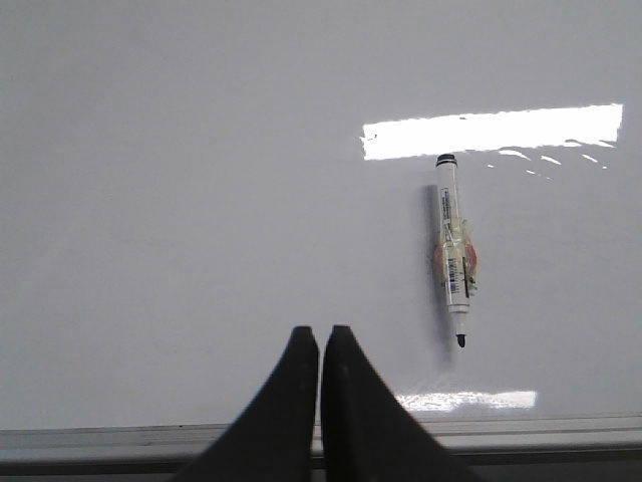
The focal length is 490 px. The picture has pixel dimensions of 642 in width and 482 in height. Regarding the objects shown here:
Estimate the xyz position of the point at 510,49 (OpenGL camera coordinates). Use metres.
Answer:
(0.162, 0.147, -0.428)

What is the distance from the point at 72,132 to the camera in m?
0.398

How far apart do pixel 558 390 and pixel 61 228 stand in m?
0.363

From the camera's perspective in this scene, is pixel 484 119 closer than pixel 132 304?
No

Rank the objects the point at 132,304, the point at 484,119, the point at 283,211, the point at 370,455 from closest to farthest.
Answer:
the point at 370,455 → the point at 132,304 → the point at 283,211 → the point at 484,119

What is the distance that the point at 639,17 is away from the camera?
0.436 m

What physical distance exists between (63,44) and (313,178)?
25.0 cm

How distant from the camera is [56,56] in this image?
425 millimetres

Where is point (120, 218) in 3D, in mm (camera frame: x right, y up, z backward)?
(-150, 2, -370)

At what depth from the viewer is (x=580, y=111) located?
16.00 inches

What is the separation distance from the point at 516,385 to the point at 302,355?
27.7cm

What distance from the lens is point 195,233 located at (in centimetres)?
36.6

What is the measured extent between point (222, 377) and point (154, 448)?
2.21 inches

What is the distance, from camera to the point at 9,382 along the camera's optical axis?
325mm

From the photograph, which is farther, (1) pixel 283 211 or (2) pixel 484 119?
(2) pixel 484 119

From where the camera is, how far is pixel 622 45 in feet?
1.401

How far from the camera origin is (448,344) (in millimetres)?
336

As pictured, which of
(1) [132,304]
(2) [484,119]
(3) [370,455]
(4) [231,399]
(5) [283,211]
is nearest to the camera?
(3) [370,455]

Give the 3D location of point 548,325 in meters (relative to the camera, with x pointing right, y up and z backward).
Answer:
(0.155, -0.072, -0.342)

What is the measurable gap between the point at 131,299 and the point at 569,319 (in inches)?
11.92

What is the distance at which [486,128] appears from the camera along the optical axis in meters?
0.402

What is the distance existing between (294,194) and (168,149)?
4.26 inches

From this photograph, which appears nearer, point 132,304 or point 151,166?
point 132,304
